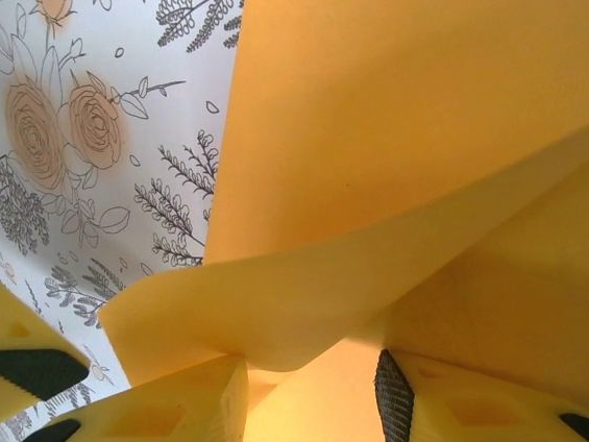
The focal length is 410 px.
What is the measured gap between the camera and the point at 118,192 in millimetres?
132

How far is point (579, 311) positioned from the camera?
0.07m

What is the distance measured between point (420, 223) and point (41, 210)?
159mm

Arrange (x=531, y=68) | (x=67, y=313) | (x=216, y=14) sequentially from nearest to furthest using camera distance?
1. (x=531, y=68)
2. (x=216, y=14)
3. (x=67, y=313)

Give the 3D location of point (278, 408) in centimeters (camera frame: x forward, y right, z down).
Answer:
(11.2, -0.4, 5.1)

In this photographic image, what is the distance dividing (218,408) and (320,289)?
0.03 m

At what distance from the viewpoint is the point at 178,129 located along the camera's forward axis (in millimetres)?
108

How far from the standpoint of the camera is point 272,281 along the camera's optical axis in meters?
0.08

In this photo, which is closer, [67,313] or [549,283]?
[549,283]

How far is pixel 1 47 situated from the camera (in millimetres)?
147

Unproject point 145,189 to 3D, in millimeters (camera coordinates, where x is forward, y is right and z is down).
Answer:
(124, -45, -10)

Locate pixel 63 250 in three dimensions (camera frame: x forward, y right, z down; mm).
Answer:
(168, -94, 12)

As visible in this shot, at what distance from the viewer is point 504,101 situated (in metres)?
0.06

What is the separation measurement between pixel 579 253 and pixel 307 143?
52mm

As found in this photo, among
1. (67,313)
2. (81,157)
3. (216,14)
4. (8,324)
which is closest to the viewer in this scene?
(216,14)

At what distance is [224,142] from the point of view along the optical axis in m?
0.10

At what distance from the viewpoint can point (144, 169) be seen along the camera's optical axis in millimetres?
121

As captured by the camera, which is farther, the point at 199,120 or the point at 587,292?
the point at 199,120

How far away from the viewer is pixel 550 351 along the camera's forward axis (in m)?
0.07

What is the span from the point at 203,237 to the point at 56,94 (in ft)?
0.24

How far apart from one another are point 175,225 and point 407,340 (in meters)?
0.07

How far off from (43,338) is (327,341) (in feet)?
0.25

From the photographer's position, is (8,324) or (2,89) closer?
(8,324)
